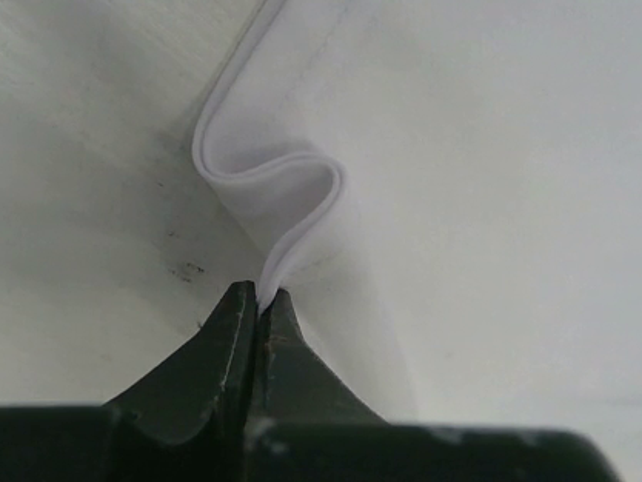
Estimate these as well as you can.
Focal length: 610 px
What's the depth to the point at (439, 131)? -> 157 mm
What's the depth to the point at (65, 253)? -> 142 mm
What's the depth to the point at (376, 202)? -> 163 mm
What's the depth to the point at (13, 131)? -> 123 mm
What's the depth to the point at (496, 88)? -> 155 mm
What's the depth to the point at (70, 348)? -> 158 mm
